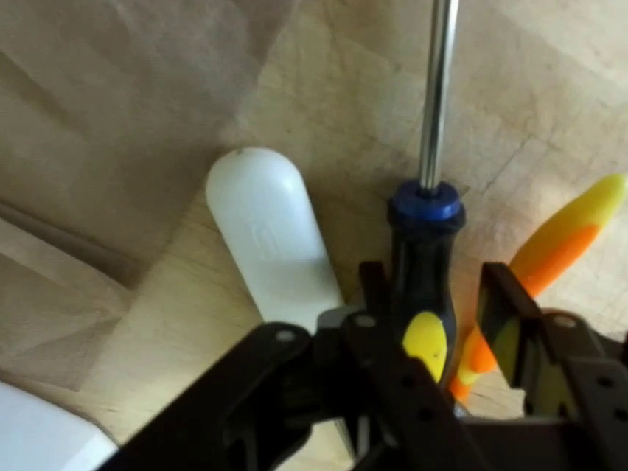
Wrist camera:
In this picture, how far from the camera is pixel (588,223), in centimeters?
14.2 centimeters.
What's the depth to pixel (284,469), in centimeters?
27.2 centimeters.
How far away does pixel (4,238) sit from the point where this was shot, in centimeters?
17.4 centimeters.
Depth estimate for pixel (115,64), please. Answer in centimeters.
14.7 centimeters.
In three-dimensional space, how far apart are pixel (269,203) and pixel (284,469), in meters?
0.173 meters.
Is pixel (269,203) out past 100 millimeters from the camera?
Yep.
